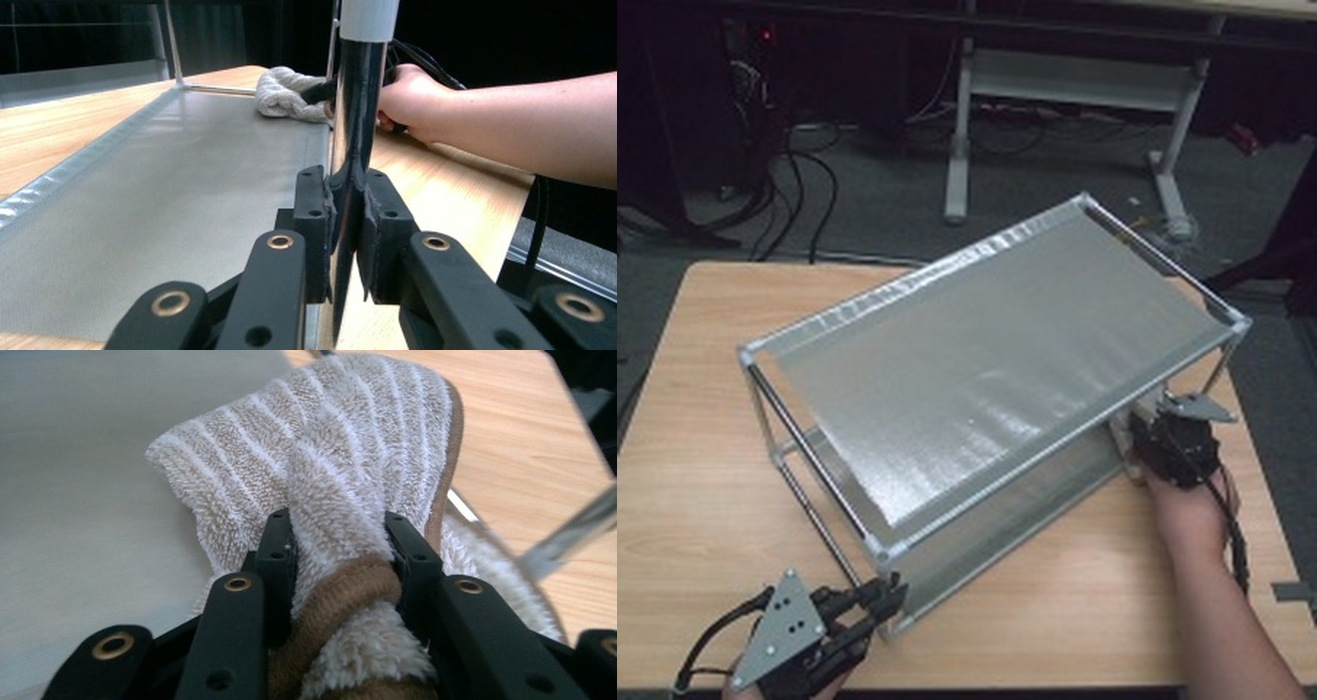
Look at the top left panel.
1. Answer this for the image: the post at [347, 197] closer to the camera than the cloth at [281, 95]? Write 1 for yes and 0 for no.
1
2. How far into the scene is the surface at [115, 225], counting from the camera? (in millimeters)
256
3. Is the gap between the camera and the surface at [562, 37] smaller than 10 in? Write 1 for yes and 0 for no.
0
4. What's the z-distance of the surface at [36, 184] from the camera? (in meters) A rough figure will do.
0.29
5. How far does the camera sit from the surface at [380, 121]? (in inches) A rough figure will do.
17
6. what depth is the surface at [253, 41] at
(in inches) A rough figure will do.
58
